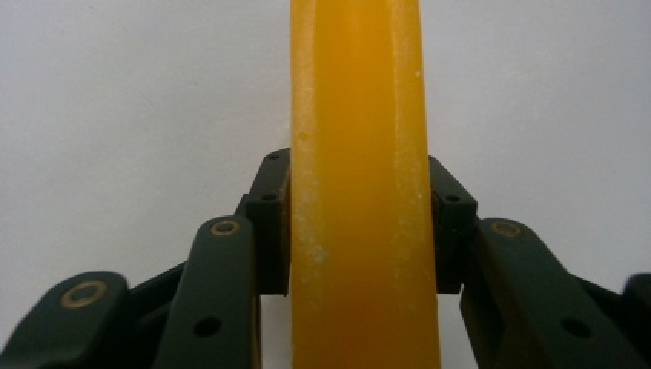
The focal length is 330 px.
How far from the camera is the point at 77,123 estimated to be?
136 mm

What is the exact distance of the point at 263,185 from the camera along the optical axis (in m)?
0.089

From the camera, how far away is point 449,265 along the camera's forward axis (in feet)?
0.271

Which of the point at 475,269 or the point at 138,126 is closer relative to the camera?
the point at 475,269

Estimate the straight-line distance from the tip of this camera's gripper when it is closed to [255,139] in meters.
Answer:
0.048

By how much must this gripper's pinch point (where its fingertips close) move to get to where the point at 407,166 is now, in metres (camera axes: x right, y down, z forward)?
(0.014, 0.001, -0.031)

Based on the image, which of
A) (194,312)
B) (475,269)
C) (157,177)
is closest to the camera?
(194,312)

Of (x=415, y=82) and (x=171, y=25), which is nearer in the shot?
(x=415, y=82)

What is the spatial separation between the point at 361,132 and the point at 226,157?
7.7cm

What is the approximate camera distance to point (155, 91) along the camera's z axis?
0.139 meters

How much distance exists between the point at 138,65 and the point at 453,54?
5.36 inches

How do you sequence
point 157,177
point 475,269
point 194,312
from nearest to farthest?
point 194,312, point 475,269, point 157,177

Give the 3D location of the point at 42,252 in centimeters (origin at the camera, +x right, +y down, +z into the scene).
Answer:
(-11.0, 2.6, 12.8)

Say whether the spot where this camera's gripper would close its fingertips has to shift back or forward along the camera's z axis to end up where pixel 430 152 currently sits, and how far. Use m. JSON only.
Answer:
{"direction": "forward", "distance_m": 0.033}

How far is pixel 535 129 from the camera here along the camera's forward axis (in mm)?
144

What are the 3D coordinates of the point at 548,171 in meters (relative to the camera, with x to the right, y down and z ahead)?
(0.096, -0.006, 0.142)

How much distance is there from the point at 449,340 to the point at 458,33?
131 mm

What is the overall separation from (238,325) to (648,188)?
0.587 ft

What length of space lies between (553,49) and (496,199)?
7.5cm

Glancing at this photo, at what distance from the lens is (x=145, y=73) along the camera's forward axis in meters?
0.140

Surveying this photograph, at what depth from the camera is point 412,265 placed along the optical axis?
0.073 m

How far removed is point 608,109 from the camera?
0.147 meters

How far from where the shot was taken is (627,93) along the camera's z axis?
0.148m

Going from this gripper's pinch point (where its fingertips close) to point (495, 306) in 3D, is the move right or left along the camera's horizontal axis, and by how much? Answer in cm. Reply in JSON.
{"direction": "right", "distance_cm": 3.0}

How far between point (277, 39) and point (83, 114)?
0.086 meters

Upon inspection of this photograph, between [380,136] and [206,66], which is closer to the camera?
[380,136]

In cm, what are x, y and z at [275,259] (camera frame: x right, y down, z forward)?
(-1.2, 1.8, 8.1)
